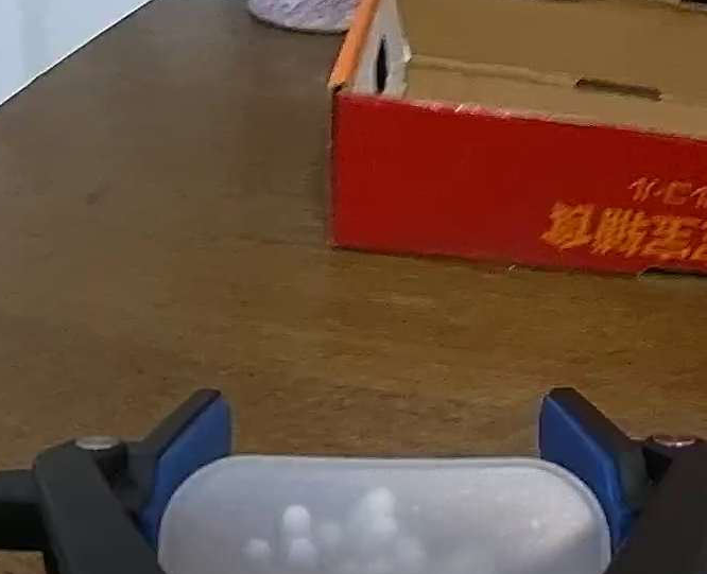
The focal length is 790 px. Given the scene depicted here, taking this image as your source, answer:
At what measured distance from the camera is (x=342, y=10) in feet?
1.817

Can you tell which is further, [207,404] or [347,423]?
[347,423]

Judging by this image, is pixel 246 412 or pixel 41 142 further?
pixel 41 142

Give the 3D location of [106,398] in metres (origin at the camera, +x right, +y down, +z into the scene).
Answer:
(-0.082, 0.038, 0.254)

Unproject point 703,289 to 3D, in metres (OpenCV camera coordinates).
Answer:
(0.150, 0.003, 0.317)

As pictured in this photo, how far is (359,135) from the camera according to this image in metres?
0.295

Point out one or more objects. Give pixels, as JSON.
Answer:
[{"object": "translucent plastic cotton-bud box", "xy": [383, 535]}]

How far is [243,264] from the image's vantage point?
321 mm

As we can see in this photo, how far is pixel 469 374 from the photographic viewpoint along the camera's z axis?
0.898 feet

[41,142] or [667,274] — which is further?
[41,142]

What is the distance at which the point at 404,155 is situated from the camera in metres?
0.299

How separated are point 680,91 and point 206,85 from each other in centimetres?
31.5

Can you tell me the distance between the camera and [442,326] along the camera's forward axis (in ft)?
0.968

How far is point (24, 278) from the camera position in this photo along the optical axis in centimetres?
30.3

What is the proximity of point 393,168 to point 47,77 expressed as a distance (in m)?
0.290

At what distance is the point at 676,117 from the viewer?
47.3cm

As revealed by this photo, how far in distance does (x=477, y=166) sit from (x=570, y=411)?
0.177 metres

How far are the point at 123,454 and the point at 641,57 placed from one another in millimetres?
470
